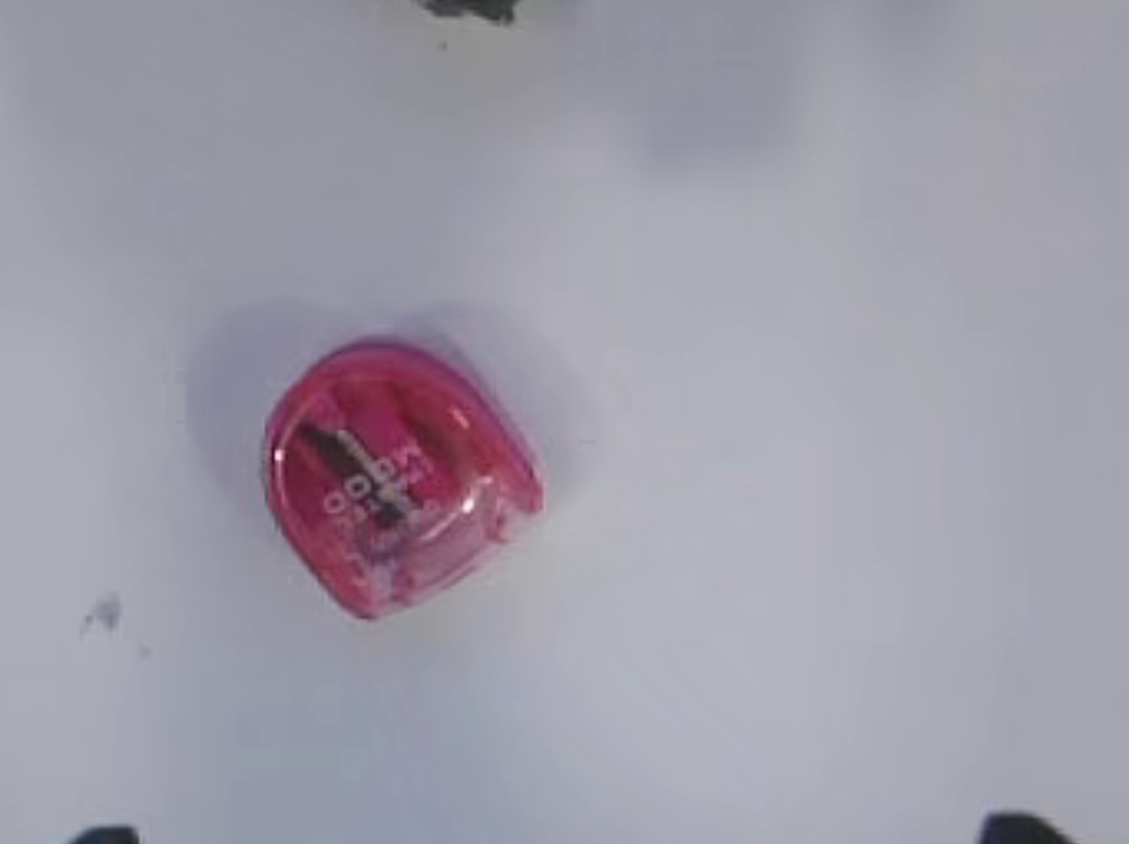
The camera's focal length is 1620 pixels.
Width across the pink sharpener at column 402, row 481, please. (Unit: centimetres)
3.7
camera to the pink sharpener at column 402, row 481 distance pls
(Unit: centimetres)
24.9
